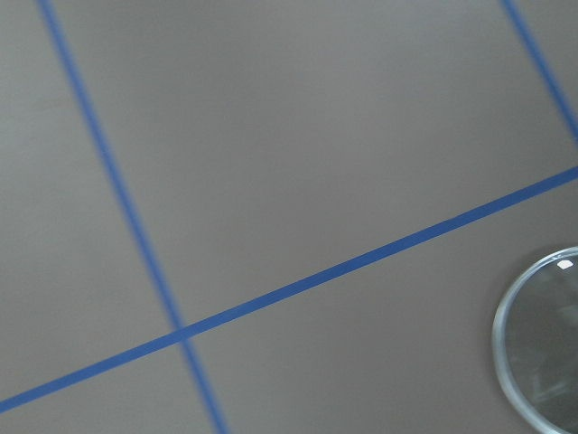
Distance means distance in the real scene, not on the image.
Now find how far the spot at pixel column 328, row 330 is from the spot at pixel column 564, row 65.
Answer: I get 30.9 cm.
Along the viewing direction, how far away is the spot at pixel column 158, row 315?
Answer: Approximately 36.8 cm.
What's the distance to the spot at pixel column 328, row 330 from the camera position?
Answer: Depth: 36.0 cm.
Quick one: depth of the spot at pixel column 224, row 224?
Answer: Somewhere near 37.0 cm.
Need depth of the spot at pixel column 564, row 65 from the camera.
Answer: Around 36.5 cm.
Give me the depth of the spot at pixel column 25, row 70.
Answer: About 38.8 cm.
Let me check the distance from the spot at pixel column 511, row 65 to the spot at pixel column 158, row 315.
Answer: Just about 37.9 cm.
